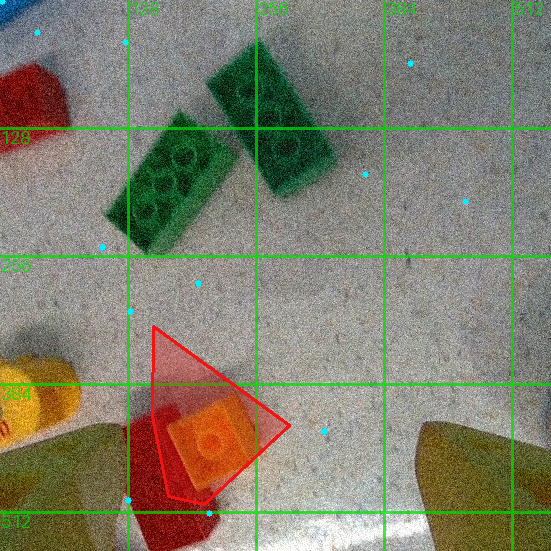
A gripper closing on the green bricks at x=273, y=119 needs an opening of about 3.1 cm.
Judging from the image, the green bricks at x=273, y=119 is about 6.6 cm long.
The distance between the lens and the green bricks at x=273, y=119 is 20.4 cm.
